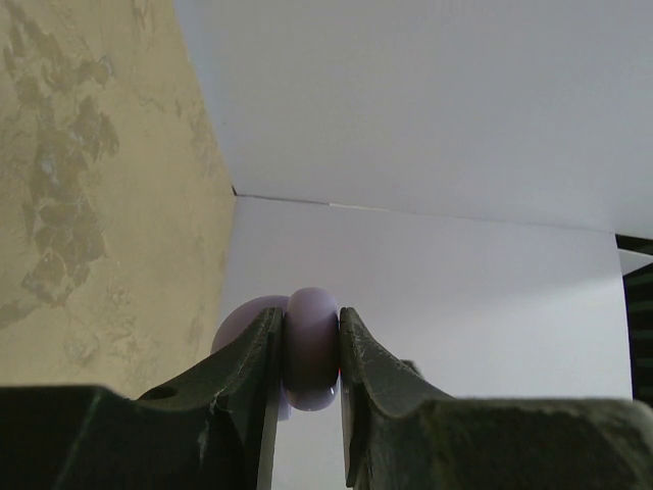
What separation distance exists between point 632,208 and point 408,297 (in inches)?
20.60

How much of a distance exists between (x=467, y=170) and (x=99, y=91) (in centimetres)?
63.0

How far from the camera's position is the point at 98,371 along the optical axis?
326mm

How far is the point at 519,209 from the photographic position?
2.922ft

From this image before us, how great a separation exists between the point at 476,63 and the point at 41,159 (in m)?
0.479

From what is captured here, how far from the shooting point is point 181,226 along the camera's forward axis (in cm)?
50.5

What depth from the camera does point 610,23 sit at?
433 mm

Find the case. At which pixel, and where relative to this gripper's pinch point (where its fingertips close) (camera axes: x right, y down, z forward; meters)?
(311, 346), offset (0.001, 0.008, -0.014)

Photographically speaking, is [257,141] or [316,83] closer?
[316,83]

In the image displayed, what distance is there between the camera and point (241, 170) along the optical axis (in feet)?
2.607

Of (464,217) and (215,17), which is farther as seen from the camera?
(464,217)

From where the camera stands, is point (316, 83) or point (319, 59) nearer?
point (319, 59)

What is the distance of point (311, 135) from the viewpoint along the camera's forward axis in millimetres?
668

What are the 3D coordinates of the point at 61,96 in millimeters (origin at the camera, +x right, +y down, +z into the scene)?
(-169, -95, 245)

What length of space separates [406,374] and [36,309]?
25.2 cm

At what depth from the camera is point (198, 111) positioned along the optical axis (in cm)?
53.5

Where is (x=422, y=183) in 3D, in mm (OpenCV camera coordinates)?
(184, -132, 802)

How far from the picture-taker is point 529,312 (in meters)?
0.892
